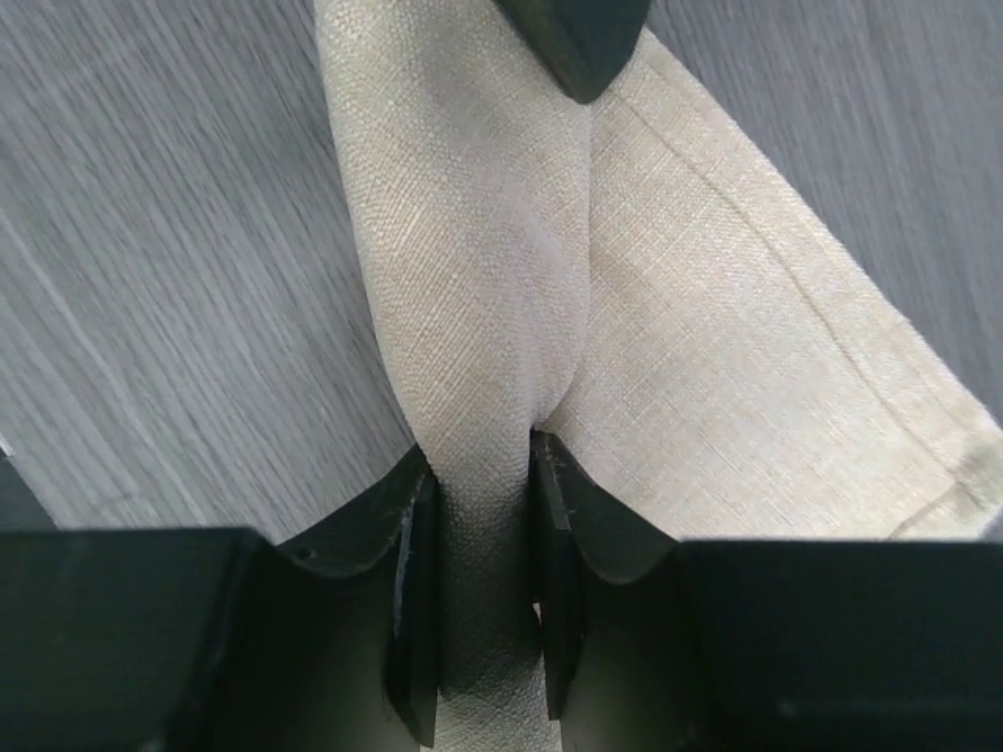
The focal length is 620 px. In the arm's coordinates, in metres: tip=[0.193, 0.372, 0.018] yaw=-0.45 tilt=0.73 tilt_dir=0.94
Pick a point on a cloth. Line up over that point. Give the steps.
Cloth: pixel (604, 274)
Where the gripper would land: (492, 449)
Offset right in the image: about 0.027 m
Offset up in the image: about 0.042 m
Image right, in the arm's axes = (cos(yaw), sin(yaw)) = (cos(-0.45), sin(-0.45)) = (0.900, -0.435)
Image up, in the arm's axes = (-sin(yaw), cos(yaw)) = (0.435, 0.900)
Move = offset right * image right + offset up * image up = 0.027 * (0.900, -0.435) + 0.042 * (0.435, 0.900) = (0.043, 0.026) m
Goal = tip + move = (0.193, 0.372) + (0.043, 0.026) = (0.236, 0.398) m
Distance to move = sqrt(0.043^2 + 0.026^2) = 0.050 m
Lined up to begin with (within 0.02 m)? 0.050 >= 0.02, so no
